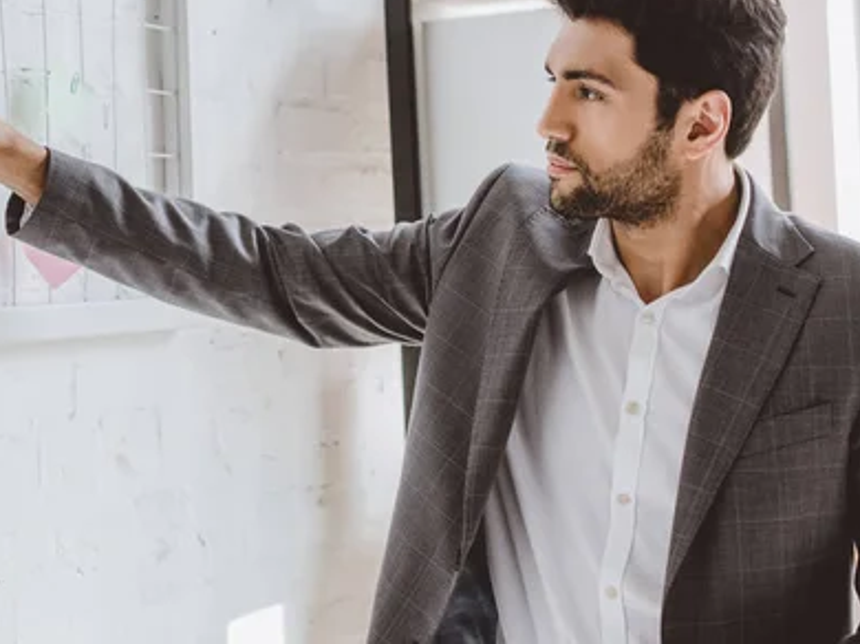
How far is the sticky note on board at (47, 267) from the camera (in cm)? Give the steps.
Edge pixels: (23, 246), (79, 270)
True size ≈ 6.2 cm
Apparent size = sqrt((79 - 23)^2 + (270 - 246)^2) = 61 px
Focal length ≈ 1530 px
Distance from the camera = focal length * true size / apparent size = 1530 * 6.2 / 61 = 155.5 cm
